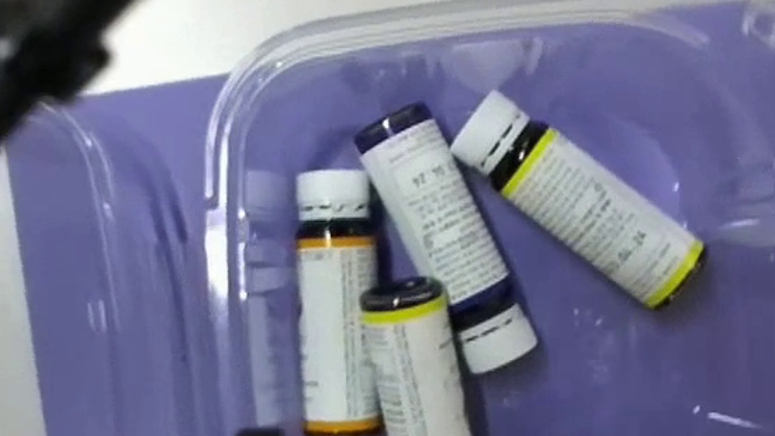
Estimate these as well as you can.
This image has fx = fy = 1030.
### Is the violet-ended bottle located at (445,229) thinner than 10 mm across? (yes/no)
No

### Looking at the frame, which way is the orange-banded bottle located at (338,314) from the violet-ended bottle located at (445,229), up or down?
down

### The orange-banded bottle located at (338,314) is the goal: which vertical direction on screen gets the yellow-banded bottle located at (583,204) there?
down

### To end up at the orange-banded bottle located at (338,314), should the yellow-banded bottle located at (583,204) be nudged left or right?
left

### To reach the violet-ended bottle located at (445,229), which way would the yellow-banded bottle located at (583,204) need to slide across the image, right or left?
left

### Is the yellow-banded bottle located at (583,204) thinner than 40 mm in width? (yes/no)
Yes

